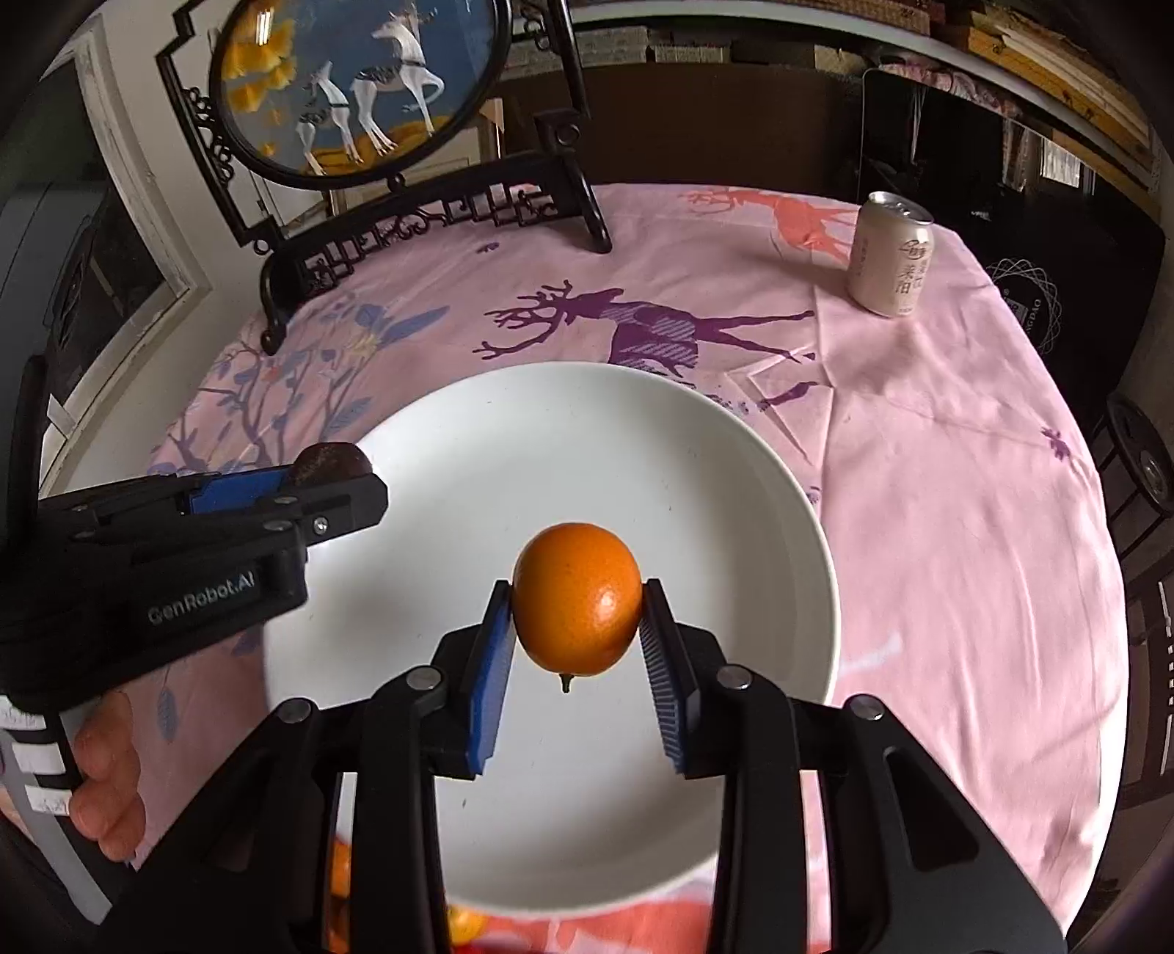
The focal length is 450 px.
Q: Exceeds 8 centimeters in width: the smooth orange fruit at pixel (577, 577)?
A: No.
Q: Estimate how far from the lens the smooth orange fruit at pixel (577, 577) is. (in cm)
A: Roughly 10.4 centimeters.
